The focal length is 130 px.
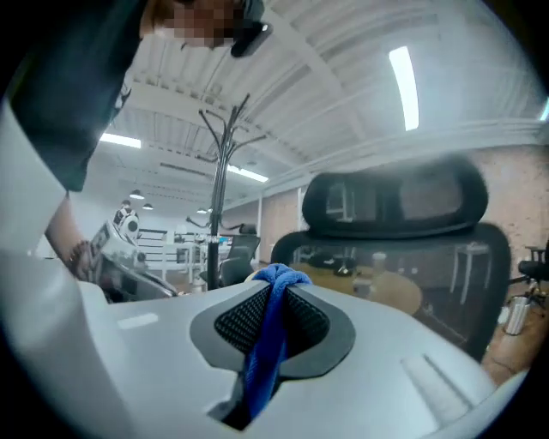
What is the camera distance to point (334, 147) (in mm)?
2548

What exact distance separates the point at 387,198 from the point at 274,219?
410.7 centimetres

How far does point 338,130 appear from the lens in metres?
2.06

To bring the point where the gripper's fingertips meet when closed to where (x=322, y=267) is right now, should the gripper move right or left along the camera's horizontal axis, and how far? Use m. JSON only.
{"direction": "right", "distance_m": 0.110}

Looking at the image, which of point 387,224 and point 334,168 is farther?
point 334,168

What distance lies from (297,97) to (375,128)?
156.7 centimetres

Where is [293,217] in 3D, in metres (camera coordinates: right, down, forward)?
(0.520, 0.010, 3.750)

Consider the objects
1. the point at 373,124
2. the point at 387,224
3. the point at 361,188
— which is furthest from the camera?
the point at 373,124

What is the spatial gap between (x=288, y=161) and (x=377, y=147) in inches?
71.16

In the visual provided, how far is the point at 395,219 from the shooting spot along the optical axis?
0.20 m

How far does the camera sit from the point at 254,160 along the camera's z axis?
3101 millimetres

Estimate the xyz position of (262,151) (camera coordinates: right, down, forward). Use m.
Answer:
(-0.248, -1.251, 2.301)

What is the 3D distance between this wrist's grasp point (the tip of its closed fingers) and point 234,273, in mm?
970

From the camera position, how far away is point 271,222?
442.6 cm

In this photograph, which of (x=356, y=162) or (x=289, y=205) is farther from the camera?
(x=289, y=205)

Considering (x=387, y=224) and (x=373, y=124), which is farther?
(x=373, y=124)

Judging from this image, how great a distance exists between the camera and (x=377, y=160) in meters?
2.09

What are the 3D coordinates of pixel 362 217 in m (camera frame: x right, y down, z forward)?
(0.183, 0.001, 0.244)

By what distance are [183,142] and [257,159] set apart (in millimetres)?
1790

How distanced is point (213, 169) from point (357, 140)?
3.64m

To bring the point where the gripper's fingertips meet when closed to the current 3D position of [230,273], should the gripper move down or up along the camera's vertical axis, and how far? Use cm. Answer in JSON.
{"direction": "down", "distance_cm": 37.7}

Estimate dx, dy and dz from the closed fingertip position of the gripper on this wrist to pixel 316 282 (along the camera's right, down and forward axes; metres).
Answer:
(0.100, 0.095, 0.161)

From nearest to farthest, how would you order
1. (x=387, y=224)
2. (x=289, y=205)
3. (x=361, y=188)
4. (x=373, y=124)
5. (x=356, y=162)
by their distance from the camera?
(x=387, y=224), (x=361, y=188), (x=373, y=124), (x=356, y=162), (x=289, y=205)

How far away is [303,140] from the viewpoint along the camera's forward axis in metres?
2.42

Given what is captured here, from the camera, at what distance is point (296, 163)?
2876 mm

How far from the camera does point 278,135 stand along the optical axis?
230.3 centimetres

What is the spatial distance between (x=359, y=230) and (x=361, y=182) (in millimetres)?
106
